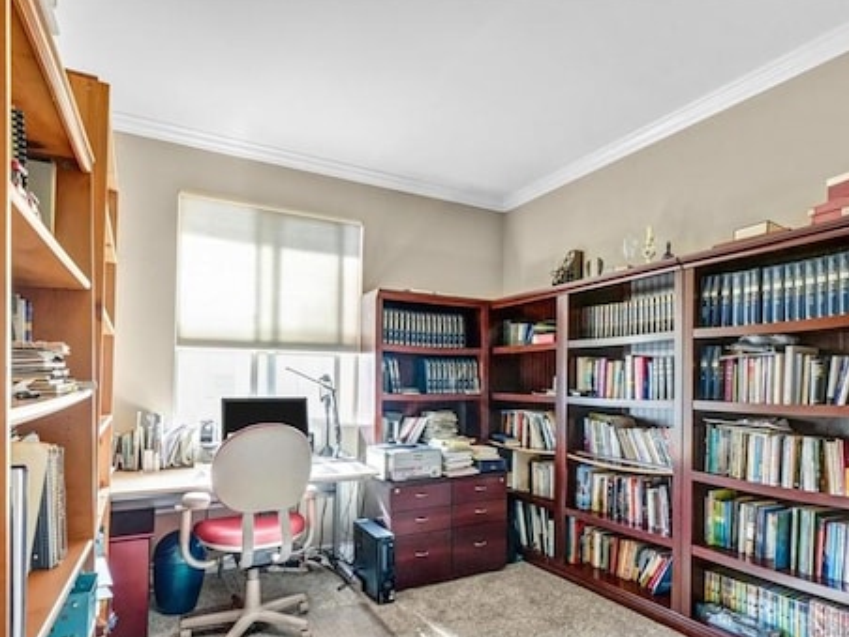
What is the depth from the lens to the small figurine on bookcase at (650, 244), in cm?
307.8
